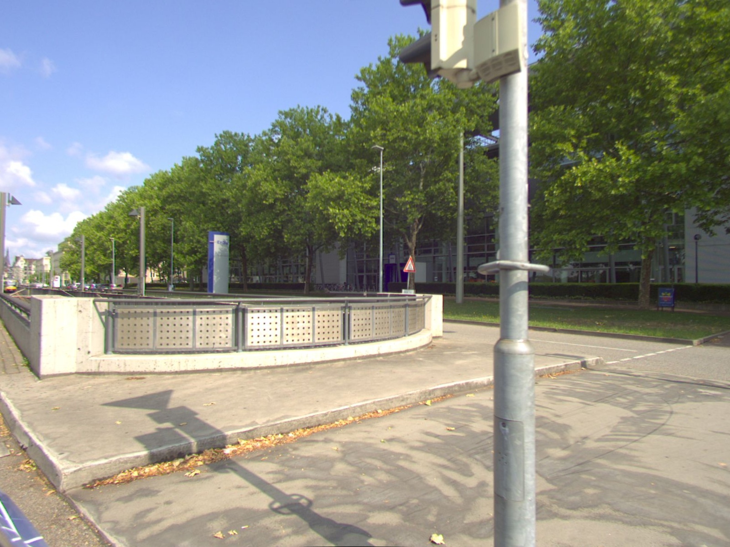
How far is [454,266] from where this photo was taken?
5727 cm

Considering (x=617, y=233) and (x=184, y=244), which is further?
(x=184, y=244)

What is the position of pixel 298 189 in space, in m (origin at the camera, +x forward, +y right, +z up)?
(34.98, -5.15, 6.31)

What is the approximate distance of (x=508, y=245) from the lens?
51.6 meters

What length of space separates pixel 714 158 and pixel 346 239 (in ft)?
68.5

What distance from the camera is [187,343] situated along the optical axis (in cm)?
530

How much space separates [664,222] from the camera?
17.0m

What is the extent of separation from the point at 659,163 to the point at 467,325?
41.8 feet

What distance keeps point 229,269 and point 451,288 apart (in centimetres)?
2021

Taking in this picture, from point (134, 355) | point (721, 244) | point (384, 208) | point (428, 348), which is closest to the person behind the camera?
point (134, 355)

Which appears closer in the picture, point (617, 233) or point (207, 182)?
point (617, 233)

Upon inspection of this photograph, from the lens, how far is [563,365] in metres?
8.40

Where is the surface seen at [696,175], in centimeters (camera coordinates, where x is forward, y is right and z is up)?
(1560, 1125, 324)

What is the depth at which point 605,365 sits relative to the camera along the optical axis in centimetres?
870

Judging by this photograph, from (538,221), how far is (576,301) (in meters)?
9.81

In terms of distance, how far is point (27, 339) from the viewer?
10.9m

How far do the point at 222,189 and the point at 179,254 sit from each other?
15.4 meters

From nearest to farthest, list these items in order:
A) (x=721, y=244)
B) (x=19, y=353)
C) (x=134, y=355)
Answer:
(x=134, y=355), (x=19, y=353), (x=721, y=244)

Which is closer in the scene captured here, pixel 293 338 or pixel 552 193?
pixel 293 338

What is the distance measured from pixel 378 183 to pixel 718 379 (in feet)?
65.8

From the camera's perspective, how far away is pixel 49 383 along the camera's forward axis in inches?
282

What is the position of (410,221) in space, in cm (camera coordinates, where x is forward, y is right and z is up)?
(3409, 340, 377)

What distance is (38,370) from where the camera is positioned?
8489mm
